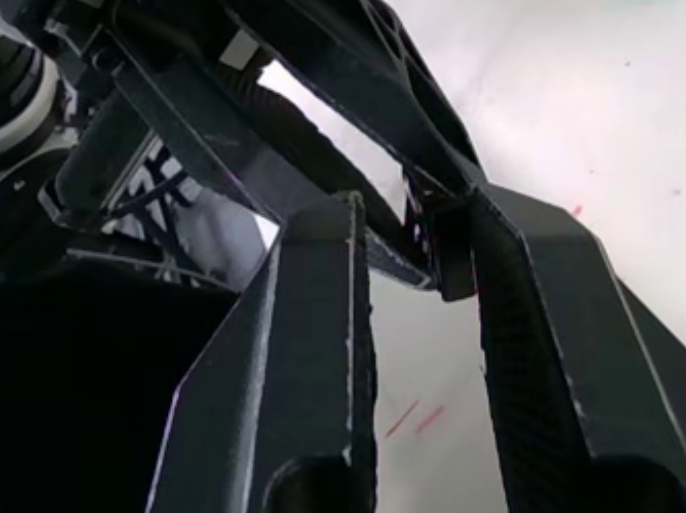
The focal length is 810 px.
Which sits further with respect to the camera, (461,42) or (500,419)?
(461,42)

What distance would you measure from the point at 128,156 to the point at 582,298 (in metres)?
0.126

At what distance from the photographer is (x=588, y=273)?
74mm

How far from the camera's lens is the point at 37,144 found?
0.305 meters

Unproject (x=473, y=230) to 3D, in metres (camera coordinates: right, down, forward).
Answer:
(0.015, -0.003, 0.095)

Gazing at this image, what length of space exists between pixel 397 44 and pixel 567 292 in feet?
0.187

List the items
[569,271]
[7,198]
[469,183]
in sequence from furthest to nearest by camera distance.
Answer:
[7,198] → [469,183] → [569,271]

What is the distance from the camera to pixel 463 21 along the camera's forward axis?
0.351 m

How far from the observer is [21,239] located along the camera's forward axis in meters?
0.320

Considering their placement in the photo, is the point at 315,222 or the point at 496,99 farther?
the point at 496,99

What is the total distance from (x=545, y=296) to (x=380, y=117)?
0.154 feet

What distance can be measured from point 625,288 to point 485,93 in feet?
0.865

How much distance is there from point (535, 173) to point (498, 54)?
6.4 cm

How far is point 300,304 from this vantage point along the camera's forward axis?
70 millimetres

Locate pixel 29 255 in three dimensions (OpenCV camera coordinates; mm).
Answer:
(-128, -1, 328)

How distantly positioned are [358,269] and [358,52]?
0.152 ft

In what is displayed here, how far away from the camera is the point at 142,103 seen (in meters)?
0.131

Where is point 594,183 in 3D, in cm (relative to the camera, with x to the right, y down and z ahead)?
(8.4, -2.5, 26.9)

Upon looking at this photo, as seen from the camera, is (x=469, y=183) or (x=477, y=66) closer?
(x=469, y=183)

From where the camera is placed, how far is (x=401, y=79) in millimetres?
109

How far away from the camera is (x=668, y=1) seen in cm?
26.4

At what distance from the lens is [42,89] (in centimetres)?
29.4

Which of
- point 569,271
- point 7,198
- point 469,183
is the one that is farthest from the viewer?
point 7,198
